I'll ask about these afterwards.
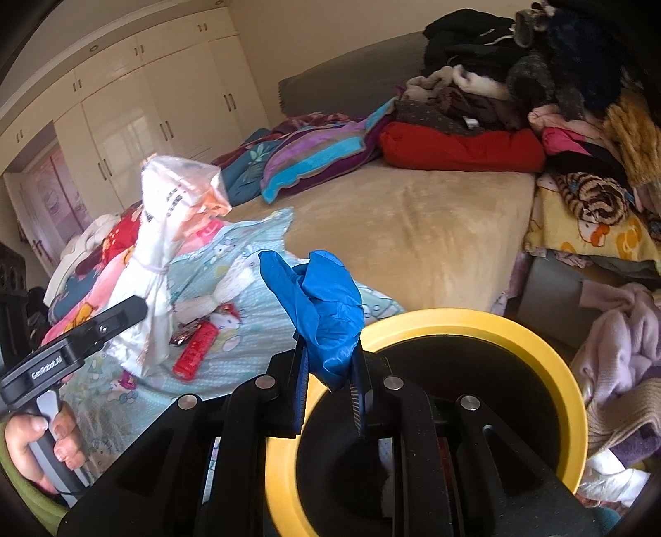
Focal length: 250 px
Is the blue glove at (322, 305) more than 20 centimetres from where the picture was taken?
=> no
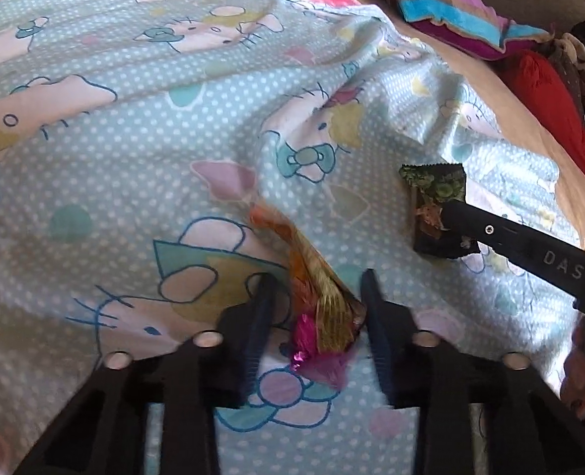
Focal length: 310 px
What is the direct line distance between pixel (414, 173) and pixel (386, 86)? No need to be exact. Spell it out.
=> nine centimetres
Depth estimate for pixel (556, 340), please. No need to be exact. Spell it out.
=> seventeen centimetres
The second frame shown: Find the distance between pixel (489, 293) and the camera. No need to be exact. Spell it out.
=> seventeen centimetres
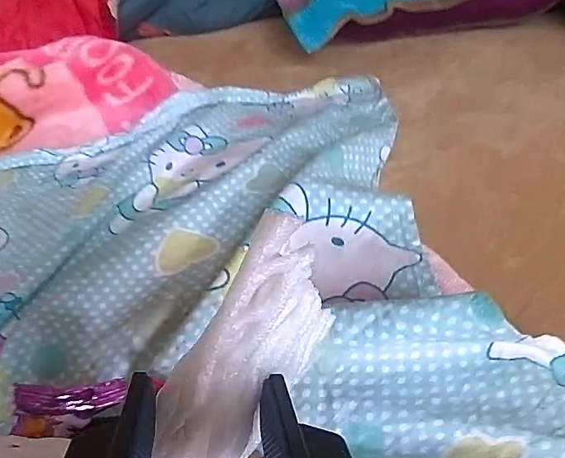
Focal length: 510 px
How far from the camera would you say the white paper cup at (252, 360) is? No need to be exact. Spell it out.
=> eleven centimetres
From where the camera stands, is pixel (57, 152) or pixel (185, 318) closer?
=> pixel (185, 318)
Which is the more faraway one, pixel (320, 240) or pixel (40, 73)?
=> pixel (40, 73)
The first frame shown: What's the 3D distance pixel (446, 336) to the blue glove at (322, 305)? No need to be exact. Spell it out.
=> nineteen centimetres
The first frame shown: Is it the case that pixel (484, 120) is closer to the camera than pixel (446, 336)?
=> no
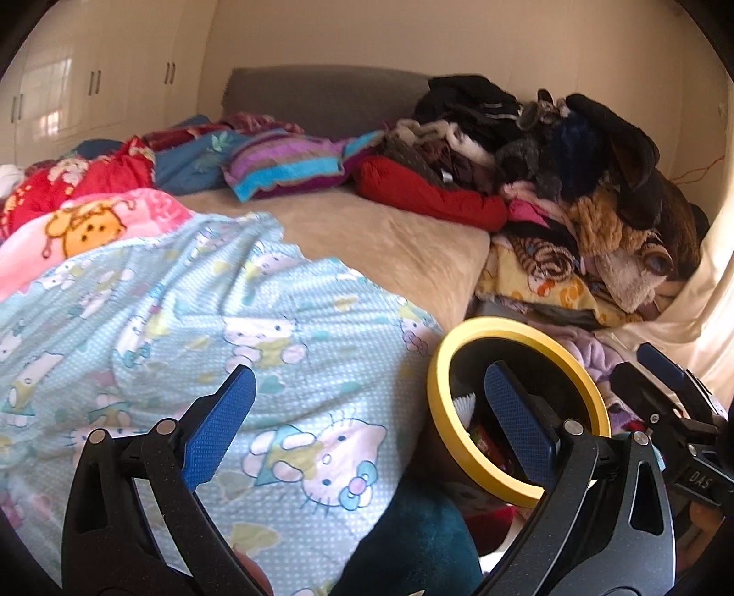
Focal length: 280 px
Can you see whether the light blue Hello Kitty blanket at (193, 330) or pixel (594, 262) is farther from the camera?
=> pixel (594, 262)
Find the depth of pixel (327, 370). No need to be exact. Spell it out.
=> twenty-nine centimetres
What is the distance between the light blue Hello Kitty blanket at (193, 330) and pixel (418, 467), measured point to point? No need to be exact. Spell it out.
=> thirty centimetres
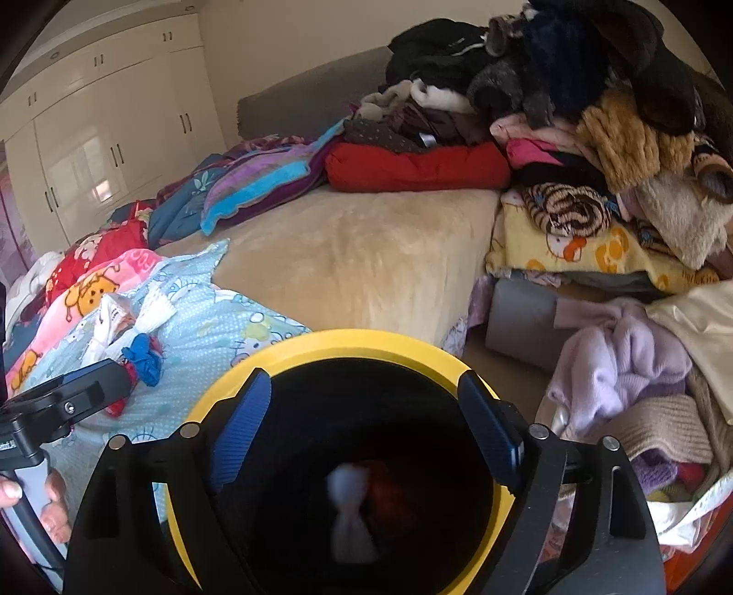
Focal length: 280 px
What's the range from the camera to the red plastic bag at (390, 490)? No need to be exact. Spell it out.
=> thirty-one centimetres
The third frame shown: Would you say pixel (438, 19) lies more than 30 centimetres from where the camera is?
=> yes
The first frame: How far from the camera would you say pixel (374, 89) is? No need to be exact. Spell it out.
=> one hundred twenty-three centimetres
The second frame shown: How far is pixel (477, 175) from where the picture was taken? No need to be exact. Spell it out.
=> twenty-five centimetres
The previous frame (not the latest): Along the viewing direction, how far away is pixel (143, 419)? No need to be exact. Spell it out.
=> eighteen centimetres
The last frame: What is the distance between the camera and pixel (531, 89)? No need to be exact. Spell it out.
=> forty-one centimetres
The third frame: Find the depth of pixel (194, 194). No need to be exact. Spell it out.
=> thirty-three centimetres
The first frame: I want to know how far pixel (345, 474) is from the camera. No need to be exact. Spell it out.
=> sixteen centimetres
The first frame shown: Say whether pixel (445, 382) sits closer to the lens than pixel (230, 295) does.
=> yes
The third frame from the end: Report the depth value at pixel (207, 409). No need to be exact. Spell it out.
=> twelve centimetres
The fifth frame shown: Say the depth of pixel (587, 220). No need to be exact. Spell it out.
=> forty-three centimetres
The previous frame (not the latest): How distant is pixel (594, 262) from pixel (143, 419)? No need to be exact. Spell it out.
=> one hundred ten centimetres
